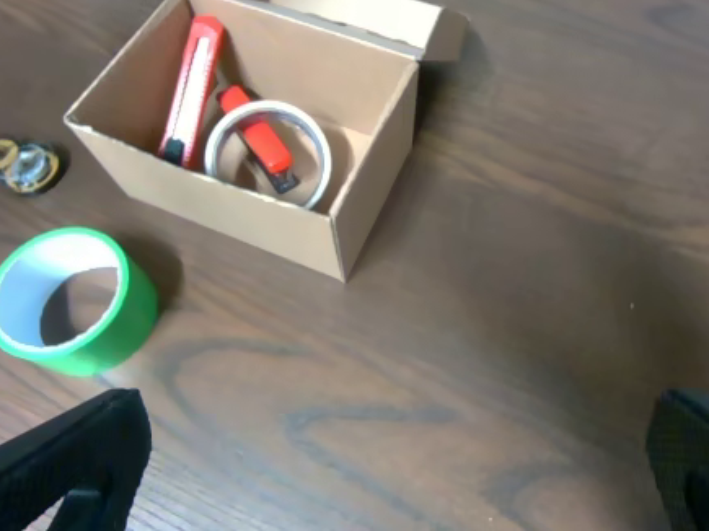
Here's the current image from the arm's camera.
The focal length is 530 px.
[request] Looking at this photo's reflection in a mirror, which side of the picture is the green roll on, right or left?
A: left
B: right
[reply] B: right
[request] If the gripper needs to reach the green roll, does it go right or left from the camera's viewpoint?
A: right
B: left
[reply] B: left
